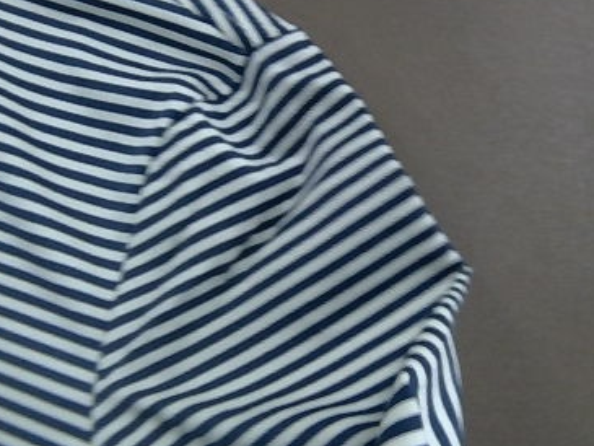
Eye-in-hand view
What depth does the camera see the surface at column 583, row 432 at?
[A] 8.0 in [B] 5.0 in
A

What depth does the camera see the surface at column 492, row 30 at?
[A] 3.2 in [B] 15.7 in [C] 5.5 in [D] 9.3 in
D

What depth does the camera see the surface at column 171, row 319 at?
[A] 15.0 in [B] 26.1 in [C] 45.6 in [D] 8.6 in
D

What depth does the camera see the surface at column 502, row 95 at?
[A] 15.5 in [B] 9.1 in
B

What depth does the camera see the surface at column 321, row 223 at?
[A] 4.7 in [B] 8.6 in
B

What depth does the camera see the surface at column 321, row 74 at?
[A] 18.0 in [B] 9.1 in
B

